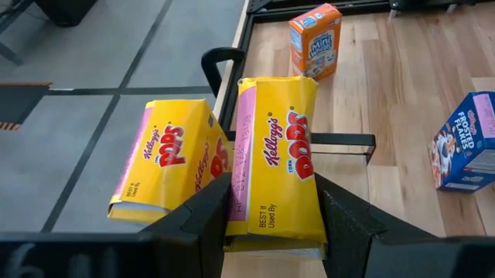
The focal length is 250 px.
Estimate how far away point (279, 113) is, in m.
0.094
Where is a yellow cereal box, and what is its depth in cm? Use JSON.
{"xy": [274, 198], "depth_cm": 8.2}
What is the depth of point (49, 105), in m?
2.126
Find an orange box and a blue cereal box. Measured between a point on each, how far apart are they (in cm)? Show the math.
Orange box: pixel (315, 26), depth ~ 39.1 cm
Blue cereal box: pixel (462, 143), depth ~ 28.3 cm
Difference across the image ~ 23.1 cm
Depth difference = 39.1 - 28.3 = 10.8 cm
Total distance = sqrt(difference across the image**2 + depth difference**2) = sqrt(23.1**2 + 10.8**2) = 25.5 cm
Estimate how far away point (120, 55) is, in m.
2.306
